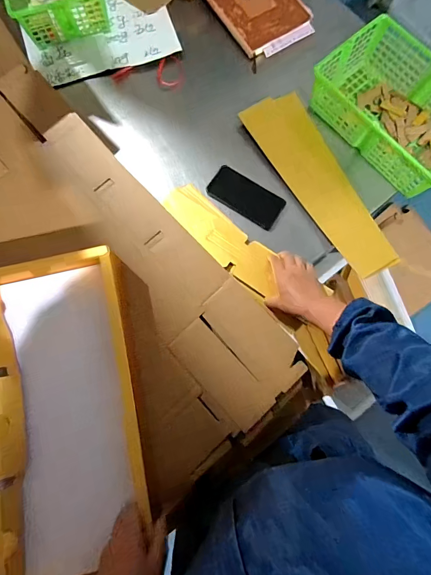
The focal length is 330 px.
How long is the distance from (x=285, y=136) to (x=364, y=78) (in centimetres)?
22.5

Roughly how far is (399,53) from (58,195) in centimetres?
75.2

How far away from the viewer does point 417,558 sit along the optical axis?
0.644 feet

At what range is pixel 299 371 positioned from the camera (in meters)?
0.55

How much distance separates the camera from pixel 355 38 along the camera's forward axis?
2.206 feet

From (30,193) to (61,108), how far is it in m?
0.20

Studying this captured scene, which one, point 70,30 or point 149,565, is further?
point 70,30

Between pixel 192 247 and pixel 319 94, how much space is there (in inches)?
16.98

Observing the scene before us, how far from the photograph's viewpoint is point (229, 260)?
0.65 m

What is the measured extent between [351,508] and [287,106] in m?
0.76

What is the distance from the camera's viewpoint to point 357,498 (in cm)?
23.5

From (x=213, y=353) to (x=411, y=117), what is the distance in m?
0.66

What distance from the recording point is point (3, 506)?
43.3 cm

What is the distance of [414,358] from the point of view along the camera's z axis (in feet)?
1.26

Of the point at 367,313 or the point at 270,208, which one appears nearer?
the point at 367,313

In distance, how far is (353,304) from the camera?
480mm

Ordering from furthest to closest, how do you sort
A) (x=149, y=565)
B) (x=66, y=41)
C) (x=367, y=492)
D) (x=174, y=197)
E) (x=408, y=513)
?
(x=66, y=41) > (x=174, y=197) > (x=149, y=565) > (x=367, y=492) > (x=408, y=513)

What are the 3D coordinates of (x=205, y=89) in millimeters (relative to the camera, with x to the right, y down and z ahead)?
(-23, -459, 754)

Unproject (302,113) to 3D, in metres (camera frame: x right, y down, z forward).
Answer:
(0.192, -0.391, 0.735)

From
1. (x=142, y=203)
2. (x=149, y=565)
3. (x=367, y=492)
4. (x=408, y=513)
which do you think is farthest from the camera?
(x=142, y=203)

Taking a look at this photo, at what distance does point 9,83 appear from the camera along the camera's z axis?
0.65m

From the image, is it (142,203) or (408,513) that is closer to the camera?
(408,513)

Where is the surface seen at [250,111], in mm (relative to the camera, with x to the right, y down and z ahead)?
(79, -400, 744)
